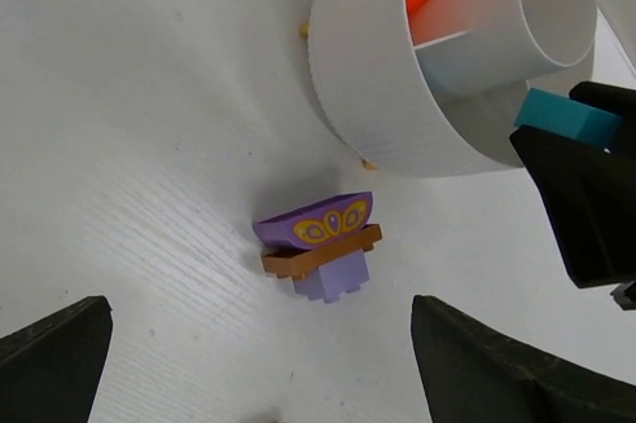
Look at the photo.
Looking at the fingertips, which is closer: the small teal lego at x=548, y=111 or the white divided dish at x=381, y=108?

The white divided dish

Is the arm lined up on the purple lego at x=306, y=228, give or take 4 centimetres? True or false?

False

At what distance from the camera does the purple lego at x=306, y=228 appear?

26.7 centimetres

